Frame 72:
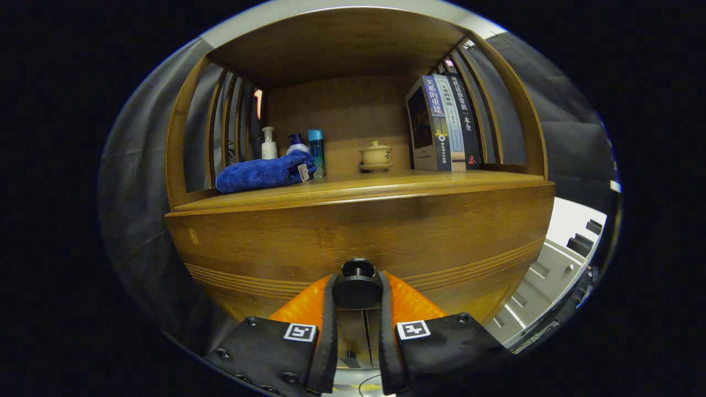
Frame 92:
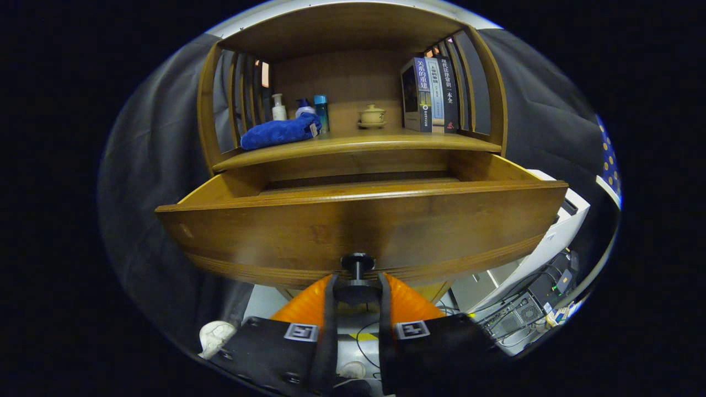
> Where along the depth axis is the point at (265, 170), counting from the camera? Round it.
17 in
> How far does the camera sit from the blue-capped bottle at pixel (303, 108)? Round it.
18 in
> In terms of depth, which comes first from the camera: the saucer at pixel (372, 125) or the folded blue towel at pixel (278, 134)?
The folded blue towel
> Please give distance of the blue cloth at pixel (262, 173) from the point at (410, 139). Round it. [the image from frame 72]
16 in
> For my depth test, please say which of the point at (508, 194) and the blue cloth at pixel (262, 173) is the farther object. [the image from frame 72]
The blue cloth at pixel (262, 173)
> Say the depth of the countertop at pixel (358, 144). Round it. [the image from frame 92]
10 in
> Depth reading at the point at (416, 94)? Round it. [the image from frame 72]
13 in
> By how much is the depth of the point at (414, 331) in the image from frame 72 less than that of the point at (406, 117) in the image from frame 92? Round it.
16 in
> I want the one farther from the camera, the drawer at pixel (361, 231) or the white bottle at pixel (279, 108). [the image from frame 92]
The white bottle
